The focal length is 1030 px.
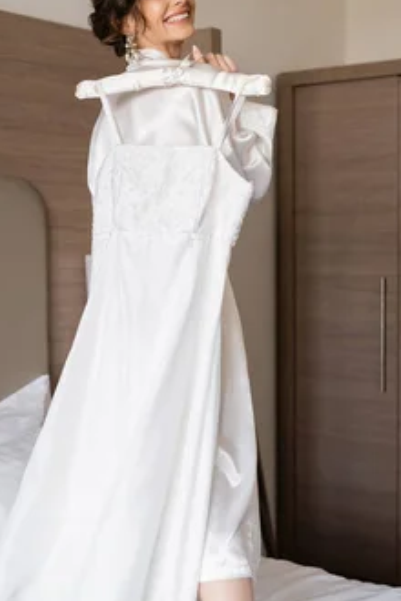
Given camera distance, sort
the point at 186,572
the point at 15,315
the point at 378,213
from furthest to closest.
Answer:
1. the point at 378,213
2. the point at 15,315
3. the point at 186,572

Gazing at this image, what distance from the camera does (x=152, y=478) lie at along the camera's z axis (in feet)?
5.38

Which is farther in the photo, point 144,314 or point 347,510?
point 347,510

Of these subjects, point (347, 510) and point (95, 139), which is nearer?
point (95, 139)

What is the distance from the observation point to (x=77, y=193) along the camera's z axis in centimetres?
281

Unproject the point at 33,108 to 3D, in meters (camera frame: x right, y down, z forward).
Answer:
(-0.44, -0.50, 2.68)

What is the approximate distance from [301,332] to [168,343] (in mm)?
2002

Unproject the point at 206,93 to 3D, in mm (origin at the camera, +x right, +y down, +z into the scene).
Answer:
(11, -350, 1742)

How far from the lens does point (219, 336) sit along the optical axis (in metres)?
1.69

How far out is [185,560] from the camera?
1.62 metres

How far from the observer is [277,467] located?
371 centimetres

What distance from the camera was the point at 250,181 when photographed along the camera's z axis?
1.75 m

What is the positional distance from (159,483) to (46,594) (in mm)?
284

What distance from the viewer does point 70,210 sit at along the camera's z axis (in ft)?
9.14

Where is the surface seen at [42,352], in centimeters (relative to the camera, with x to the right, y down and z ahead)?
(-41, 13, 266)

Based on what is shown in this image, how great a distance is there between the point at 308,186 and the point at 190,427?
2062 millimetres

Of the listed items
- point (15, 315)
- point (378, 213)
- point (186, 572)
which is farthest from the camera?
point (378, 213)

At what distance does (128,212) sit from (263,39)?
207 cm

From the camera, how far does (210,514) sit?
1658mm

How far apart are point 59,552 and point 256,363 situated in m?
1.98

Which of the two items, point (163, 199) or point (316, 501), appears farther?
point (316, 501)

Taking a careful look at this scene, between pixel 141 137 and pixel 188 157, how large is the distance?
0.39 feet

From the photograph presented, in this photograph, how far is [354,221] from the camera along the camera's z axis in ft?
11.5
